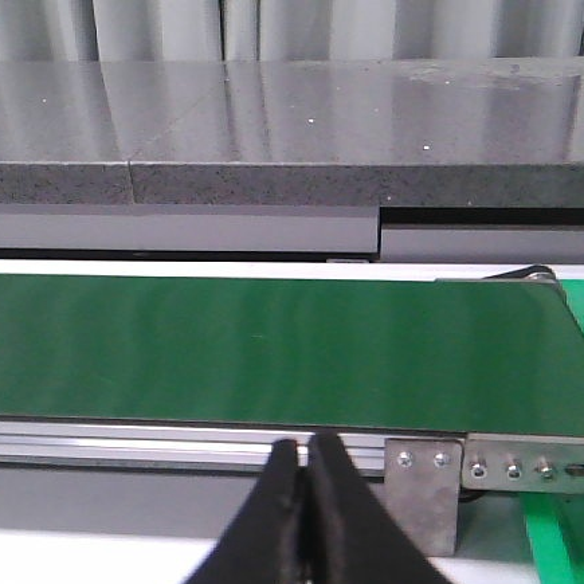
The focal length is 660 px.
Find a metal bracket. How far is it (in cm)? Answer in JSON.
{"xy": [422, 469], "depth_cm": 28.1}
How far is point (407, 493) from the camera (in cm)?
28.8
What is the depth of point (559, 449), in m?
0.273
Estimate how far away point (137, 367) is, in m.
0.334
